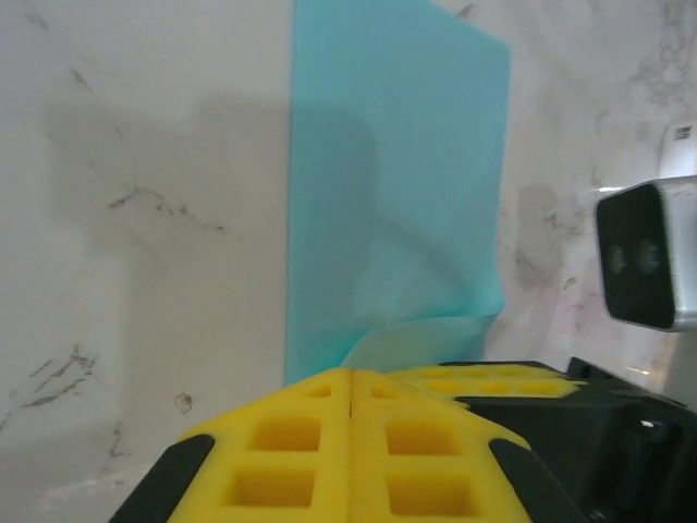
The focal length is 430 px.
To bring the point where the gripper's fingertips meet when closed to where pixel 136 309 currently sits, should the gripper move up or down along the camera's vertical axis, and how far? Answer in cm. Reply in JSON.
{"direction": "up", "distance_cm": 1.9}

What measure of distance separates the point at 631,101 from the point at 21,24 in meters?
0.29

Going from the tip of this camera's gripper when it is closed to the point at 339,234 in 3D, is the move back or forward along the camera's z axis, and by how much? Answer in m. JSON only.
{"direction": "forward", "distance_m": 0.026}

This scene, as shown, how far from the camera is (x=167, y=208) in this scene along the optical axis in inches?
3.55

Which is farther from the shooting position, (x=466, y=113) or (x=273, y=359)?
(x=466, y=113)

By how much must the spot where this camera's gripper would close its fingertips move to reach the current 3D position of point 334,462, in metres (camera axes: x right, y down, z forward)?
(-0.003, -0.002, -0.038)

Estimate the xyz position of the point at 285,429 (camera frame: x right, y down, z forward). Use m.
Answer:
(-0.010, 0.028, 0.070)

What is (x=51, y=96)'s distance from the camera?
0.246 ft

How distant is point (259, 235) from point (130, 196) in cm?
3.0

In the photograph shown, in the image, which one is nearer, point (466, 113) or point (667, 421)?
point (667, 421)

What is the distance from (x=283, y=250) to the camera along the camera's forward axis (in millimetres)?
110

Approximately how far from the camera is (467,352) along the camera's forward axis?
0.17m

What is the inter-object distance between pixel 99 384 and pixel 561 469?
102 millimetres

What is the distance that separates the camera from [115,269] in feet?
0.28

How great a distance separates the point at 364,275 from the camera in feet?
0.42

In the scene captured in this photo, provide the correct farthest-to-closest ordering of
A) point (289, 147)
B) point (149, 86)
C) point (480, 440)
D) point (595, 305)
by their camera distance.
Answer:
point (595, 305) → point (289, 147) → point (149, 86) → point (480, 440)

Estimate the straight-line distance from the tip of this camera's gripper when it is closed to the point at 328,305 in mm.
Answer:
32

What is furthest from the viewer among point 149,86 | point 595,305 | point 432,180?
point 595,305

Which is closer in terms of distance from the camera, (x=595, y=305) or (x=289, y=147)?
(x=289, y=147)

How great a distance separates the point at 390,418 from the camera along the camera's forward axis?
2.71 inches

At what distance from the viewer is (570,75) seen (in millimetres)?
195

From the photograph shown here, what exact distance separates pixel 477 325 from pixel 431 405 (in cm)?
10.2

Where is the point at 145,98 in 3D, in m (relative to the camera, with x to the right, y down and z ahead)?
(-0.040, -0.032, 0.085)

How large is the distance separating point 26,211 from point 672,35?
36.2cm

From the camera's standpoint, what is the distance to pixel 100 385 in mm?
87

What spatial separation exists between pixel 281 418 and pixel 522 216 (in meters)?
0.15

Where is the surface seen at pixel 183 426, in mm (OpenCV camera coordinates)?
(-38, 39, 99)
